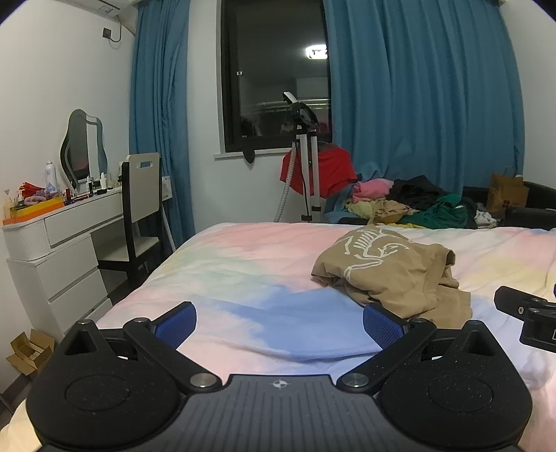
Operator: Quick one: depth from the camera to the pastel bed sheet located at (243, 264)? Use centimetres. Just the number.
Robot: 53
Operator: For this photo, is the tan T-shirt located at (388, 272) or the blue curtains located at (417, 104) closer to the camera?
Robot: tan T-shirt
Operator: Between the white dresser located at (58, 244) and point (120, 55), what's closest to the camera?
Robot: white dresser located at (58, 244)
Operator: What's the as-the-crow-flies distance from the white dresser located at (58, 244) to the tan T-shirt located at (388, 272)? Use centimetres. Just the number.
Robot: 119
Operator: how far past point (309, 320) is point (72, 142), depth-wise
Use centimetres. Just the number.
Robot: 69
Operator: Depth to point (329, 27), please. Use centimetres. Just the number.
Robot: 126
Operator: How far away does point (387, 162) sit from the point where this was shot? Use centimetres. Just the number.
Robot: 155
